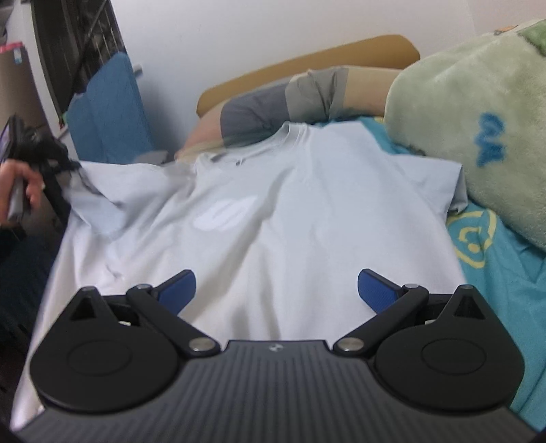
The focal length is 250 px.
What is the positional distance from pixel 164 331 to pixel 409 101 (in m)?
0.313

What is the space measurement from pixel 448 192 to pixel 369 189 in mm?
76

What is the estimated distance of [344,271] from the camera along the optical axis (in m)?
0.175

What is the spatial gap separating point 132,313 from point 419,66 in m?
0.360

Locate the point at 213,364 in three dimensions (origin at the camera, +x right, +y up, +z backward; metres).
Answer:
(-0.015, -0.035, -0.049)

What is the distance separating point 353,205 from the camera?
0.224 metres

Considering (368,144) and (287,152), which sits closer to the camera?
(368,144)

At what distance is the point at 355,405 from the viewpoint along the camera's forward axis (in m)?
0.037

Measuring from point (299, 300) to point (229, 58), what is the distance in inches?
39.53

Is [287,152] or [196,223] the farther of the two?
[287,152]

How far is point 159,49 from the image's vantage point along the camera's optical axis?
88.0cm

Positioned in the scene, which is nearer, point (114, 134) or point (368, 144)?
point (368, 144)

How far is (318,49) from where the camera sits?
2.648 feet

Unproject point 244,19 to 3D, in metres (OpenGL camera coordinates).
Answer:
(-0.130, 0.755, -0.779)

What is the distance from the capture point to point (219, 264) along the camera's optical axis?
223 millimetres

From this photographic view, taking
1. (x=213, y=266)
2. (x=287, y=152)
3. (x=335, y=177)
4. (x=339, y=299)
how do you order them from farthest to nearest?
1. (x=287, y=152)
2. (x=335, y=177)
3. (x=213, y=266)
4. (x=339, y=299)

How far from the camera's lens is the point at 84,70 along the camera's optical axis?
1.027 m

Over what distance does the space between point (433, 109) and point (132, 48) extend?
127.8 cm

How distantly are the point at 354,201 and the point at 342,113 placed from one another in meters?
0.359

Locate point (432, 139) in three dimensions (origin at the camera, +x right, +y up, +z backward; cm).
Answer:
(17.0, 7.9, -23.4)

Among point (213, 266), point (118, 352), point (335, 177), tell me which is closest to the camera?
point (118, 352)

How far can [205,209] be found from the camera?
358 millimetres

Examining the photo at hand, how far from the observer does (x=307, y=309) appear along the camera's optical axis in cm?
16.1
